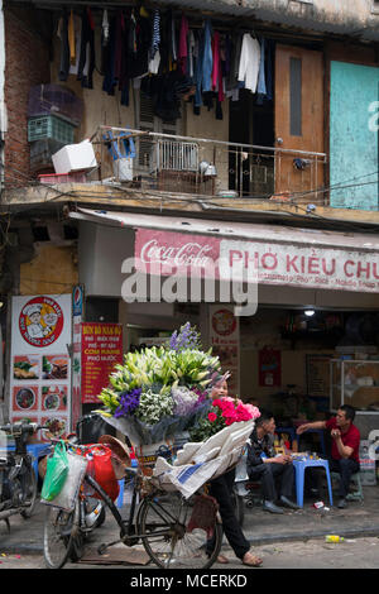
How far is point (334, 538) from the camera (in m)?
7.703
